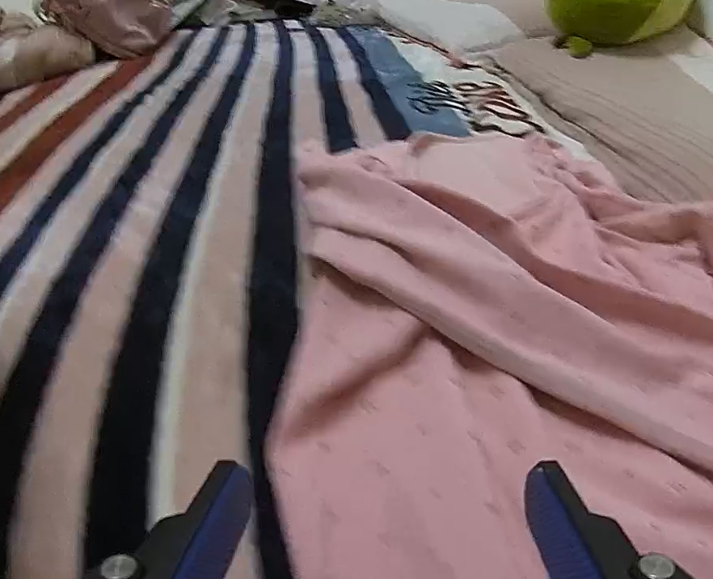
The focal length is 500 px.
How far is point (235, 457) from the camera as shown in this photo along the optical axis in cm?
20.1

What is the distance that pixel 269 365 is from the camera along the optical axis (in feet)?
0.805

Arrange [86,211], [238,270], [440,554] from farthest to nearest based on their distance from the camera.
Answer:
[86,211] > [238,270] > [440,554]

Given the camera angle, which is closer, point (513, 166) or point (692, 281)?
point (692, 281)

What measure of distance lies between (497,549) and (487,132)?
0.471 meters

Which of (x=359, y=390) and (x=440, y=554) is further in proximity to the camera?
(x=359, y=390)

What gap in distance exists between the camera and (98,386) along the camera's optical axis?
227mm

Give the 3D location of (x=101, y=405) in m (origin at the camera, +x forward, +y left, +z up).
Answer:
(0.218, 0.128, -0.054)

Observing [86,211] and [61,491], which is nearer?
[61,491]

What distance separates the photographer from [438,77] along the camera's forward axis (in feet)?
2.372

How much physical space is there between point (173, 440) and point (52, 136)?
1.714ft

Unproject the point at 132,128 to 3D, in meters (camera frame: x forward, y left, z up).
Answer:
(0.535, 0.271, 0.199)

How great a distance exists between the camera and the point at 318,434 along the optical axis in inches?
8.19

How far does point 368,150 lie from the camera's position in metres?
0.460

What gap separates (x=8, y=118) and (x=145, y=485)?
0.746 meters

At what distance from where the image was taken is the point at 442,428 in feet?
0.678

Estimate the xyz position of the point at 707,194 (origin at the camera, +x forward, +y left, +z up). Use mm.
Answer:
(331, -288, 87)

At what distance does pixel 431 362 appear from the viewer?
23.5cm

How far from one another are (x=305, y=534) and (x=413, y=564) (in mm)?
43

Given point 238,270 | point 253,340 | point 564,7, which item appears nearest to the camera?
point 253,340

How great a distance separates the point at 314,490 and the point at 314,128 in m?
0.425

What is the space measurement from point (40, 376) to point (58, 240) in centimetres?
14.9

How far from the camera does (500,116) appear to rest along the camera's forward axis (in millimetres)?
577
